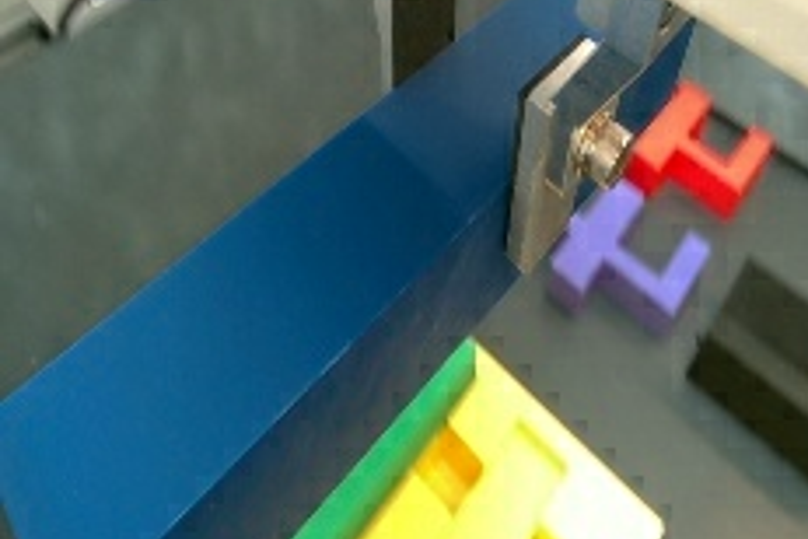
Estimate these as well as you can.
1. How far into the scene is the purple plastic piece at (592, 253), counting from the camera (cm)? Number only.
44.8
